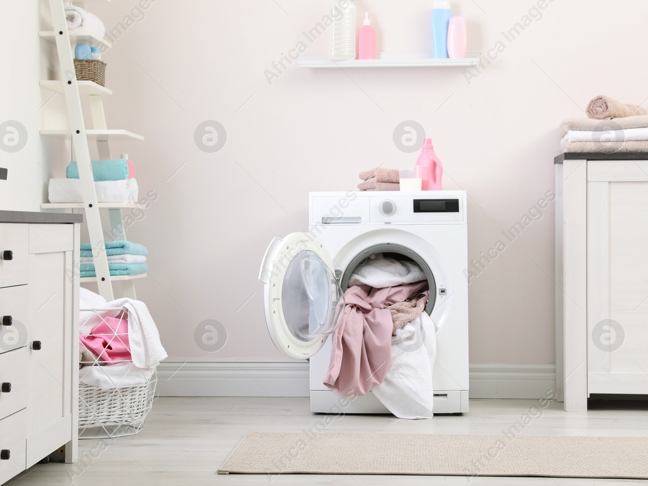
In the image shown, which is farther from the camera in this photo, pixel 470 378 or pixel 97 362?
pixel 470 378

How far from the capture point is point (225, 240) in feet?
9.92

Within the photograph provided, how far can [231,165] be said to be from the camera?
302cm

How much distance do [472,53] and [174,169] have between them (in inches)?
58.0

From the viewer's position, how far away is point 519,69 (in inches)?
117

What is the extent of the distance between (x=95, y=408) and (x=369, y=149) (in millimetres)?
1618

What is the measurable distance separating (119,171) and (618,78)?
2.25 m

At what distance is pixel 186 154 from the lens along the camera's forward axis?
302 centimetres

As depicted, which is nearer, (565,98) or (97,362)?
(97,362)

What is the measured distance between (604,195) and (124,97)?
2.17 meters

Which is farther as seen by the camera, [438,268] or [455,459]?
[438,268]

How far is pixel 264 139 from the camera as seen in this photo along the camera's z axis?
3.01 metres

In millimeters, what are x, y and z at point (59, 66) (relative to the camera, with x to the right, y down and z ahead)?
(-1145, -762, 2758)

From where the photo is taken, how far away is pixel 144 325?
2190mm

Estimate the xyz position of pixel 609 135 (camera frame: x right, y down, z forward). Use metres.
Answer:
(1.17, -0.44, 2.65)

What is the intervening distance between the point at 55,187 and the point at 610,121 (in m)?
2.30

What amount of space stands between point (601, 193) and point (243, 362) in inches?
68.0

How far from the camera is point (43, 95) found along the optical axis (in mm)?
2667

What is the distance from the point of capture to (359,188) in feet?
9.23

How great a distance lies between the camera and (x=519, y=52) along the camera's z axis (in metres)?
2.96

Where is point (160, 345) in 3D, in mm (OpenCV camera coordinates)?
(-565, 354, 2217)
